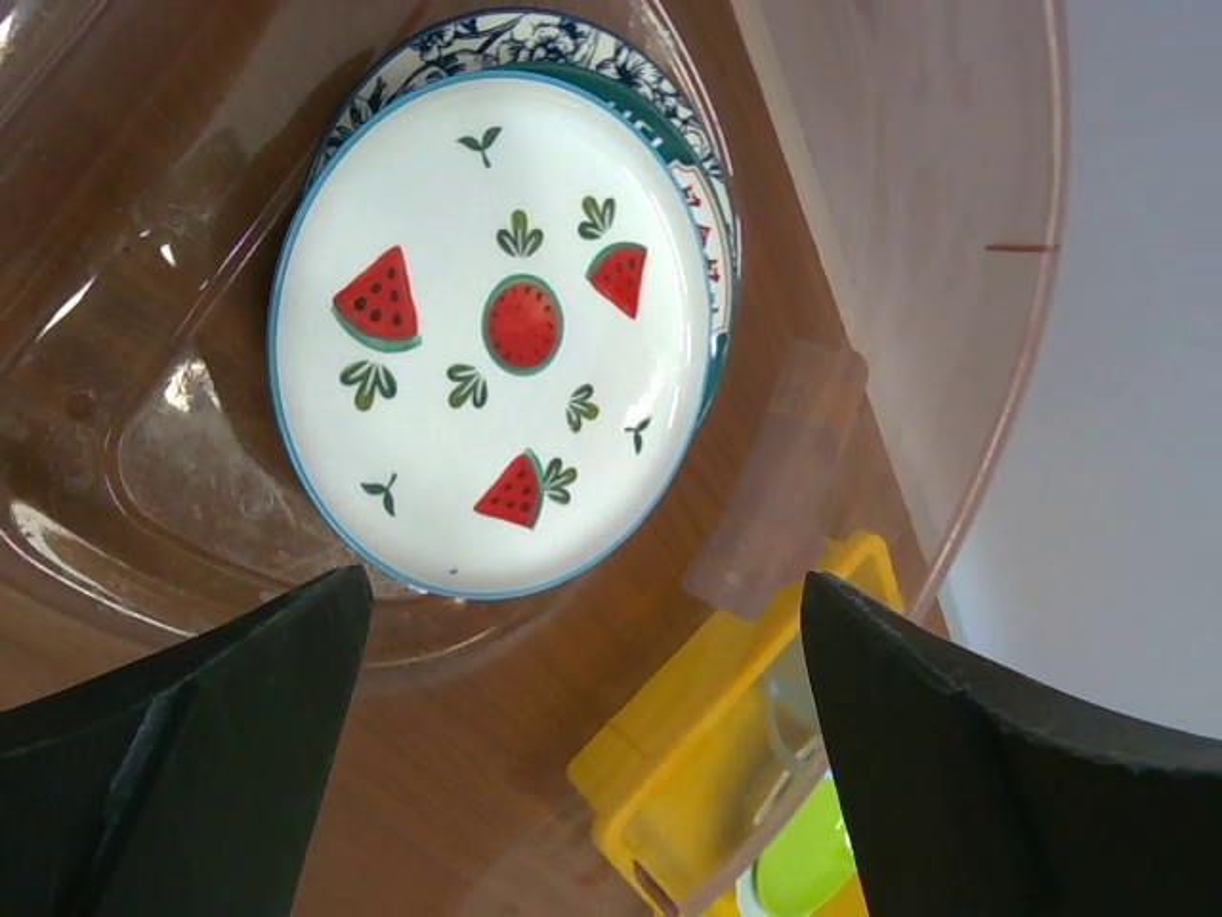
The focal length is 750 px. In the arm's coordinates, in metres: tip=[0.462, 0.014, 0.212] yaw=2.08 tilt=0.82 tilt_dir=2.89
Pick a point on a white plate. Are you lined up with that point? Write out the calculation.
White plate: at (468, 195)
Going straight down, the gripper lands at: (343, 437)
Gap right in the picture ≈ 0.054 m
Gap up in the picture ≈ 0.083 m
Picture right, in the arm's axes = (cos(yaw), sin(yaw)) = (cos(2.08), sin(2.08)) = (-0.487, 0.873)
Picture up, in the arm's axes = (-sin(yaw), cos(yaw)) = (-0.873, -0.487)
Move = gap right × picture right + gap up × picture up = 0.054 × (-0.487, 0.873) + 0.083 × (-0.873, -0.487) = (-0.099, 0.007) m
Target = tip + move = (0.462, 0.014) + (-0.099, 0.007) = (0.363, 0.021) m
Distance to move = √((-0.099)² + 0.007²) = 0.099 m
Lined up (within 0.02 m)? 0.099 ≥ 0.02, so no
